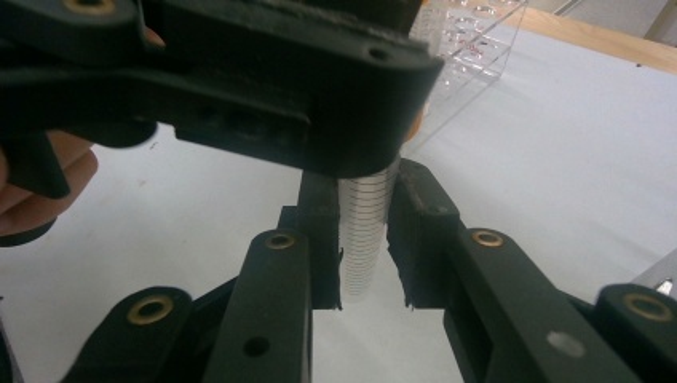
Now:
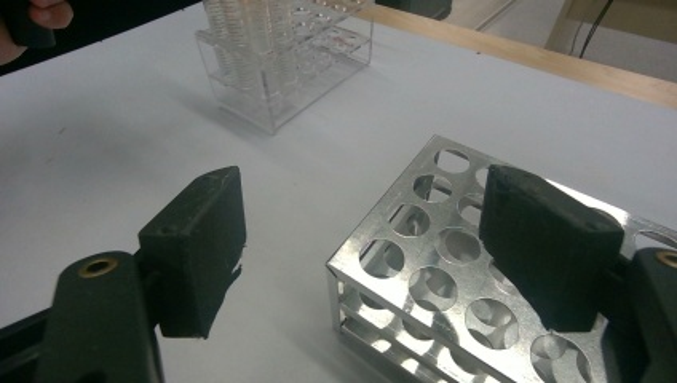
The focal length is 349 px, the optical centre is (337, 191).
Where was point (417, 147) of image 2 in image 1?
[586, 197]
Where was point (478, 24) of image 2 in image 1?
[554, 9]
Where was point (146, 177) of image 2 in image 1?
[256, 216]
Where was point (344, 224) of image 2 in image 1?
hidden
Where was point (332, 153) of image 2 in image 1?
[478, 199]
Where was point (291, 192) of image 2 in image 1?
hidden
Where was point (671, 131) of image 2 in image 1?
out of view
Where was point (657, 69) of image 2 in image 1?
out of view
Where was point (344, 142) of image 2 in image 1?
[489, 184]
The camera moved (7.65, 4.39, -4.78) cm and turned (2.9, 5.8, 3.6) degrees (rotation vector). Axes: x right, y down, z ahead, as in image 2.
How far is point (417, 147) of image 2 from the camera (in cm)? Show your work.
Same point in image 1: (586, 197)
Lens distortion: small
With the camera's turn undone = (586, 197) rotated by (-2.9, -5.8, -3.6) degrees = (537, 200)
Shift in x = 537 - 417 = 120 px
Pixels from centre = 537 - 337 = 200 px
Depth = (focal length * move right - pixels from centre * move ahead) / shift = (349 * 7.65 - 200 * (-4.78)) / 120 = (2669.85 - (-956)) / 120 = 3625.85 / 120 = 30.2 cm
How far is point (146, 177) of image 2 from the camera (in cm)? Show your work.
Same point in image 1: (256, 216)
Lens distortion: small
With the camera's turn undone = (256, 216) rotated by (-2.9, -5.8, -3.6) degrees = (220, 241)
Shift in x = 220 - 146 = 74 px
Pixels from centre = 220 - 337 = -117 px
Depth = (focal length * move right - pixels from centre * move ahead) / shift = (349 * 7.65 - (-117) * (-4.78)) / 74 = (2669.85 - 559.26) / 74 = 2110.59 / 74 = 28.5 cm
